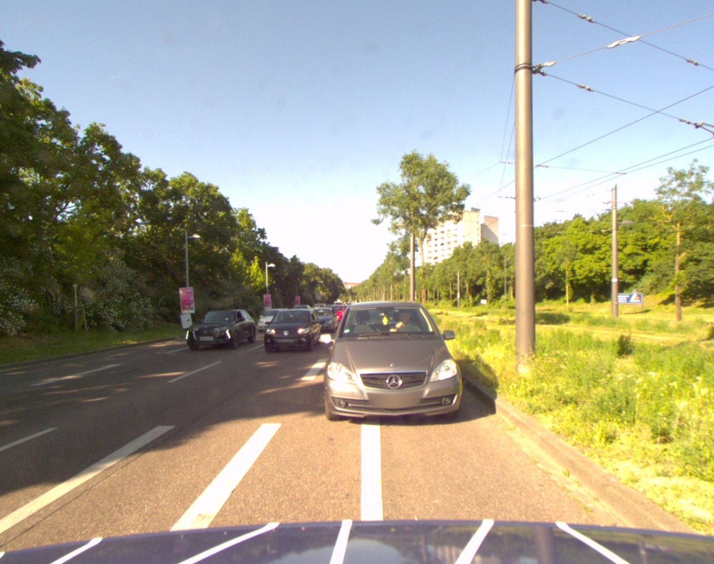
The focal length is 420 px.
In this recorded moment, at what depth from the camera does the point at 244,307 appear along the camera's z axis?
45402 millimetres

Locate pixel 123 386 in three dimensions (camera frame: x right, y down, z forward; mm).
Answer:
(-5171, 2316, 8960)

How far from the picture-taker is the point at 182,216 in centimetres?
2829

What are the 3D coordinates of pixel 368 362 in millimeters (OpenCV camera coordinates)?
(134, 1005, 5152)

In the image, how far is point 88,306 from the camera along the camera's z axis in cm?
2043

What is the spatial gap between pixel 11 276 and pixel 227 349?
386 inches

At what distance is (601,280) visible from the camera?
48193 mm

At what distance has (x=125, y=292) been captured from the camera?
24.6m

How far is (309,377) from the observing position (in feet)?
31.1

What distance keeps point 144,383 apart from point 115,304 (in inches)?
620

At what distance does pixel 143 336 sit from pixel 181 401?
1569 cm

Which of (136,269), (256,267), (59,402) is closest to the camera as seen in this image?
(59,402)

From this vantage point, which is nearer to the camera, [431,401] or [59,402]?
[431,401]

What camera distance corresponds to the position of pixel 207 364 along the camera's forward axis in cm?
1205

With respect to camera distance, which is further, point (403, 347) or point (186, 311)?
point (186, 311)

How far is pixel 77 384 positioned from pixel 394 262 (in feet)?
102

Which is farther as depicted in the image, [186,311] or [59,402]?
[186,311]

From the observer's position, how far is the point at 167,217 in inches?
1122

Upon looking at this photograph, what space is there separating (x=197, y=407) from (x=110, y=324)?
17.1 meters

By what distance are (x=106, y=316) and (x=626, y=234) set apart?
52.3 m

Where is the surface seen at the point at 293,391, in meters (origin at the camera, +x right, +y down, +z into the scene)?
(-1.29, 2.17, 8.12)

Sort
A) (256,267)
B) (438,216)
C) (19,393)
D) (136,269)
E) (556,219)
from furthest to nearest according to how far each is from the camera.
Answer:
(556,219) → (256,267) → (136,269) → (438,216) → (19,393)

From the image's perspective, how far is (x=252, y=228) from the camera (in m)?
56.2
